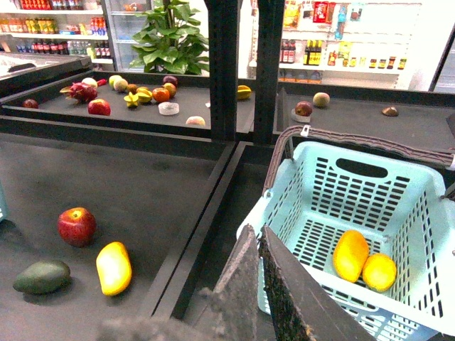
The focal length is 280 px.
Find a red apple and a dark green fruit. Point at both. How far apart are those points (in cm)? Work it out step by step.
Red apple: at (76, 226), depth ≈ 59.6 cm
Dark green fruit: at (43, 276), depth ≈ 51.5 cm
Difference across the image ≈ 8.1 cm
Depth difference = 59.6 - 51.5 = 8.1 cm
Total distance = √(difference across the image² + depth difference²) = √(8.1² + 8.1²) = 11.5 cm
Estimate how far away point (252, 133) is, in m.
0.975
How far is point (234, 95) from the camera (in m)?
0.877
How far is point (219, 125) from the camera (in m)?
0.929
